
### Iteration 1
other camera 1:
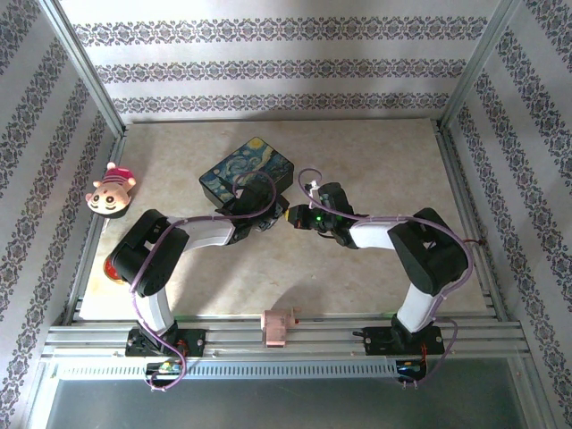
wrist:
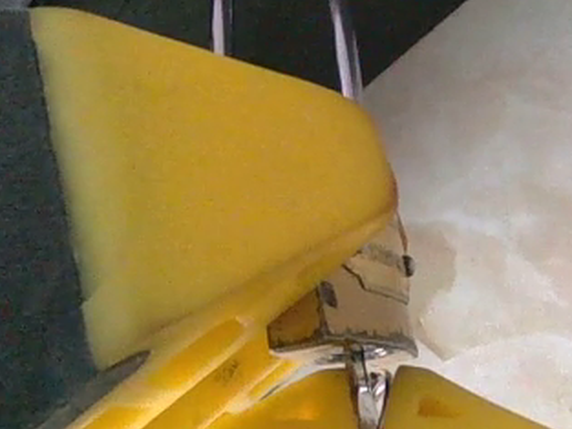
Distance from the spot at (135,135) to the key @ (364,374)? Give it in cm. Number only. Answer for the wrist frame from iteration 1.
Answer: 4.4
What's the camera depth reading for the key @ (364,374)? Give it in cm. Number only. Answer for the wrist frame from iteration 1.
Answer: 8.8

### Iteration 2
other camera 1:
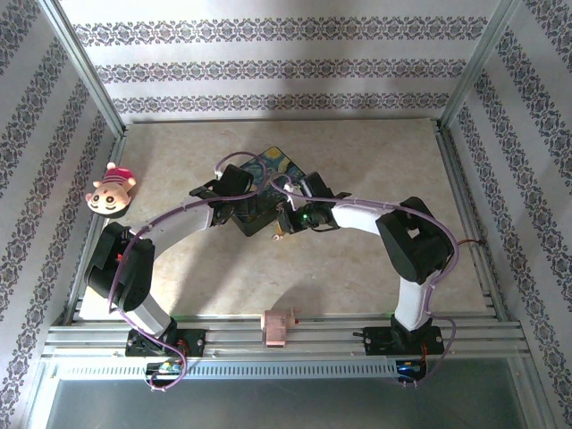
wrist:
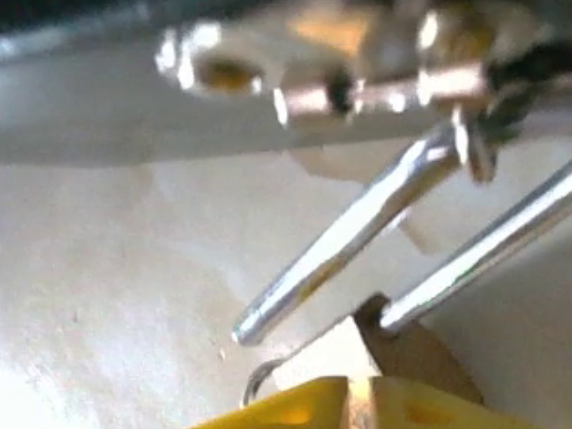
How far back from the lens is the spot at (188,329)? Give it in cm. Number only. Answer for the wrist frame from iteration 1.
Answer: 6.0

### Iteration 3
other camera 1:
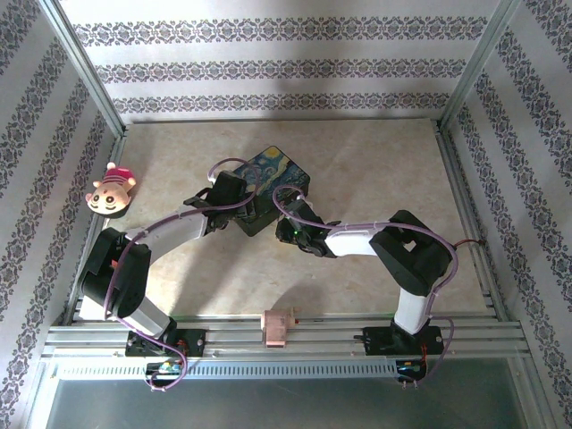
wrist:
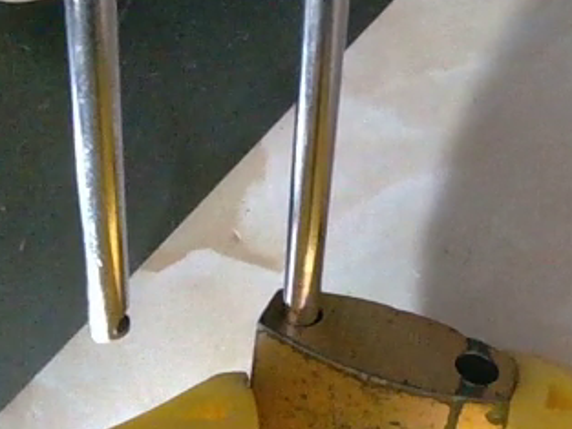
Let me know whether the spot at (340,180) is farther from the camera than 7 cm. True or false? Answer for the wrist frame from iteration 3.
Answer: true
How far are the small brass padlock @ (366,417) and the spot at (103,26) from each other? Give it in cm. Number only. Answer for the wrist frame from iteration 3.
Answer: 5.0
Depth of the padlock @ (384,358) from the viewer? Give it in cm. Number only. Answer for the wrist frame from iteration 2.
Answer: 11.0
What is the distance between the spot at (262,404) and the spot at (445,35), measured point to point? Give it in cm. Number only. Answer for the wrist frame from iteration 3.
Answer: 5.6
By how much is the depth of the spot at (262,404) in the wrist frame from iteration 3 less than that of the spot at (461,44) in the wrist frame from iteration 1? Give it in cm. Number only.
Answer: 7.9
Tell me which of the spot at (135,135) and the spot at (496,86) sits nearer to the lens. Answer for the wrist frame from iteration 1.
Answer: spot at (135,135)
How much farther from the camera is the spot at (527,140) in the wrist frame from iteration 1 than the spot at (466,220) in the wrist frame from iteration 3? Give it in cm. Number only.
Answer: 5.1
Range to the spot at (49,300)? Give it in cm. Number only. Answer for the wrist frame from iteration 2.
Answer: 17.5
